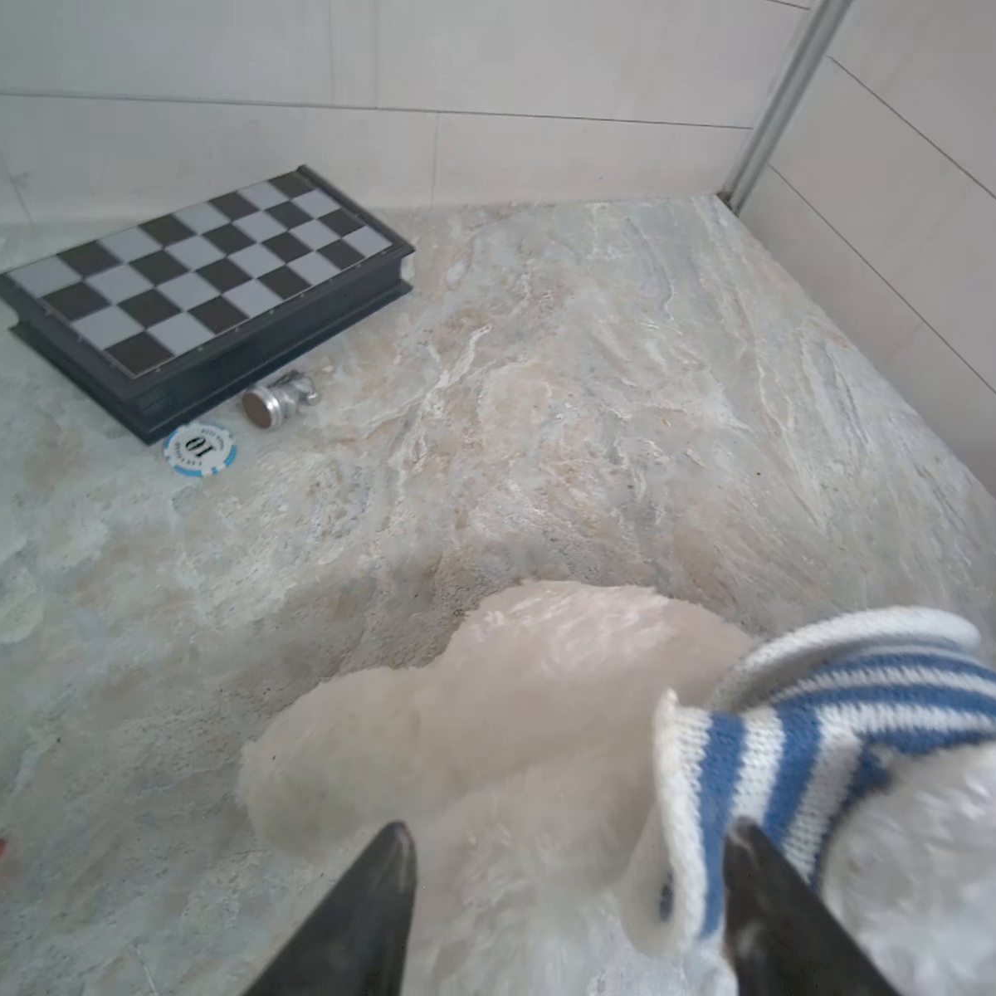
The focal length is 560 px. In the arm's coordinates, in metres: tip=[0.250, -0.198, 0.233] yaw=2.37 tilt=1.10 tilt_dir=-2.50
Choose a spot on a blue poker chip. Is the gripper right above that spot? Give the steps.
Blue poker chip: pixel (198, 451)
Going straight down, the gripper lands at: (421, 914)
Gap right in the image ~ -0.176 m
Gap up in the image ~ 0.235 m
Image right, in the arm's axes = (cos(yaw), sin(yaw)) = (cos(2.37), sin(2.37)) = (-0.717, 0.697)
Image up, in the arm's axes = (-sin(yaw), cos(yaw)) = (-0.697, -0.717)
Move = gap right * image right + gap up * image up = -0.176 * (-0.717, 0.697) + 0.235 * (-0.697, -0.717) = (-0.038, -0.291) m
Goal = tip + move = (0.250, -0.198) + (-0.038, -0.291) = (0.212, -0.489) m
Length of the move = sqrt((-0.038)**2 + (-0.291)**2) = 0.293 m
Lined up (within 0.02 m)? 0.293 >= 0.02, so no
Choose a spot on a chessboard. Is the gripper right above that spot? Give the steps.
Chessboard: pixel (187, 302)
Going straight down, the gripper lands at: (421, 914)
Gap right in the image ~ -0.203 m
Gap up in the image ~ 0.320 m
Image right, in the arm's axes = (cos(yaw), sin(yaw)) = (cos(2.37), sin(2.37)) = (-0.717, 0.697)
Image up, in the arm's axes = (-sin(yaw), cos(yaw)) = (-0.697, -0.717)
Move = gap right * image right + gap up * image up = -0.203 * (-0.717, 0.697) + 0.320 * (-0.697, -0.717) = (-0.077, -0.371) m
Goal = tip + move = (0.250, -0.198) + (-0.077, -0.371) = (0.173, -0.569) m
Length of the move = sqrt((-0.077)**2 + (-0.371)**2) = 0.379 m
Lined up (within 0.02 m)? 0.379 >= 0.02, so no
